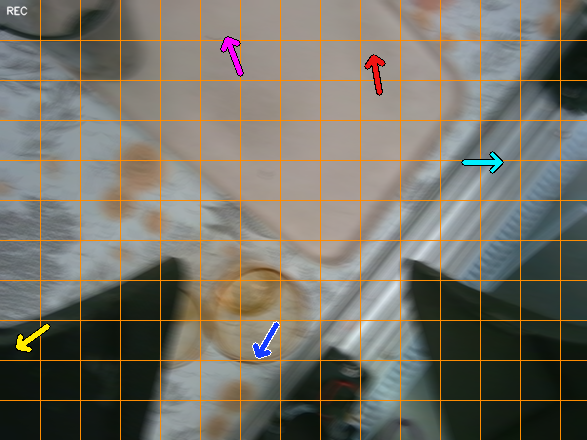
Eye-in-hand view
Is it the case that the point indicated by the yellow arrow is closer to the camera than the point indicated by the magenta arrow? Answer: yes
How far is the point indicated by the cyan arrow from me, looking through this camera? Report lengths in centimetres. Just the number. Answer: 43.7
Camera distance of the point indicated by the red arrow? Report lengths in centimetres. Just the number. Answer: 38.4
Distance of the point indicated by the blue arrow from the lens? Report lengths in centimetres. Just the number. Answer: 31.2
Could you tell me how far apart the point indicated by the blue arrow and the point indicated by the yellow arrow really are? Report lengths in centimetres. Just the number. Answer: 26.9
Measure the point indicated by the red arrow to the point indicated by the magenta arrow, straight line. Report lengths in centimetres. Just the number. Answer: 15.5
